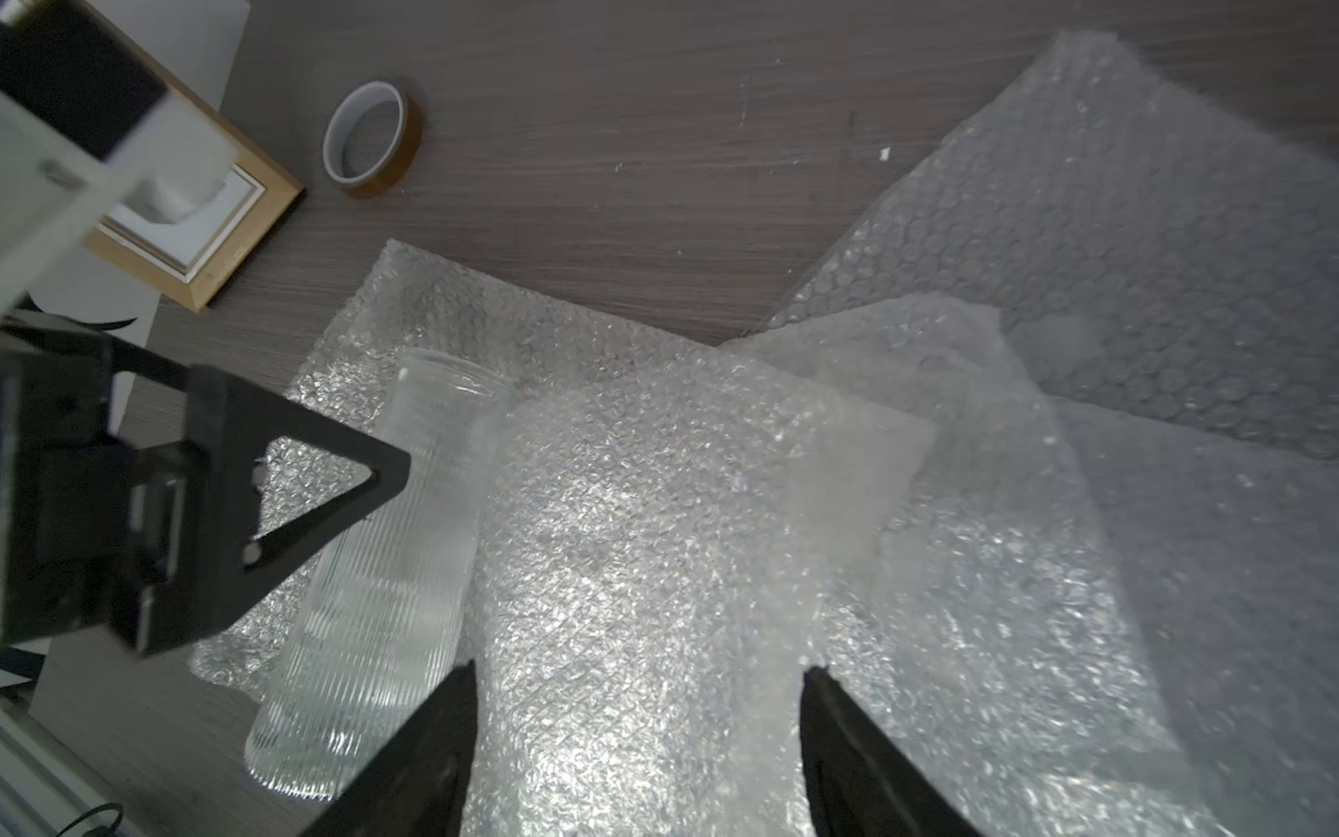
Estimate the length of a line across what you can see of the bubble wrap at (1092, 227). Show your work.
Actual size ~ 15.6 cm
Edge pixels: (1053, 393), (1134, 55)
Apparent size = sqrt((1134 - 1053)**2 + (393 - 55)**2) = 348 px
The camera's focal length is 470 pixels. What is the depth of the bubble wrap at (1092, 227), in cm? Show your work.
Distance from the camera = focal length * actual size / apparent size = 470 * 15.6 / 348 = 21.1 cm
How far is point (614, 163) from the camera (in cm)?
31.2
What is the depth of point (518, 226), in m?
0.331
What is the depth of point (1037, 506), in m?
0.199
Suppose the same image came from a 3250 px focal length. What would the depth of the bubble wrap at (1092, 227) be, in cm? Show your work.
Distance from the camera = focal length * actual size / apparent size = 3250 * 15.6 / 348 = 145.7 cm
